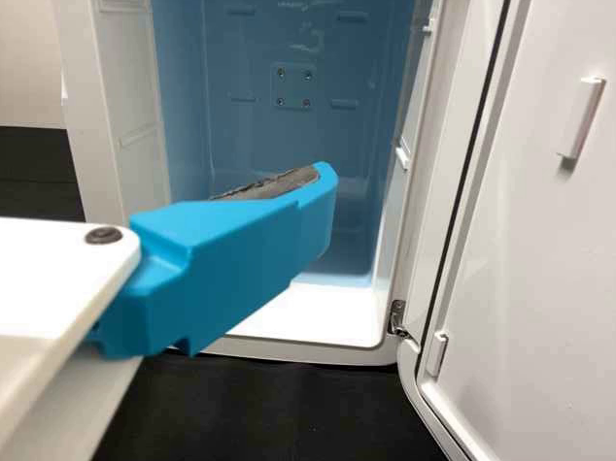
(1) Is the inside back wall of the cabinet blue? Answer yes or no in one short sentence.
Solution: Yes, the inside back wall is blue.
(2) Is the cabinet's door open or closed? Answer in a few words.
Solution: It is open.
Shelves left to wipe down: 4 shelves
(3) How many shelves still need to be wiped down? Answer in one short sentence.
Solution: There are 4 shelves left to wipe down.
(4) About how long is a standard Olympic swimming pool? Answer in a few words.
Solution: About 50 metres
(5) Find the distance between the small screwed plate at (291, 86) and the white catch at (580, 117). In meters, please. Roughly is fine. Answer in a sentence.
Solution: A string stretched from the small screwed plate at (291, 86) to the white catch at (580, 117) would measure 0.32 m.
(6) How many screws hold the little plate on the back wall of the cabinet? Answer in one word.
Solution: Four
